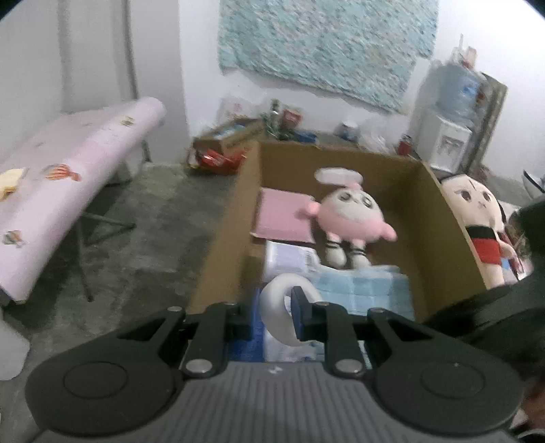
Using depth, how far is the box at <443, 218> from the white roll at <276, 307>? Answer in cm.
Somewhere around 28.8 centimeters.
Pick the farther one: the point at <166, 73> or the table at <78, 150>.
I think the point at <166, 73>.
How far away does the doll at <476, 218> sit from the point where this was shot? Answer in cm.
The doll at <476, 218> sits about 29.7 centimeters away.
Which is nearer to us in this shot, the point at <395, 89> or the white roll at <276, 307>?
the white roll at <276, 307>
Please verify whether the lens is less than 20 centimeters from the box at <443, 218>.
No
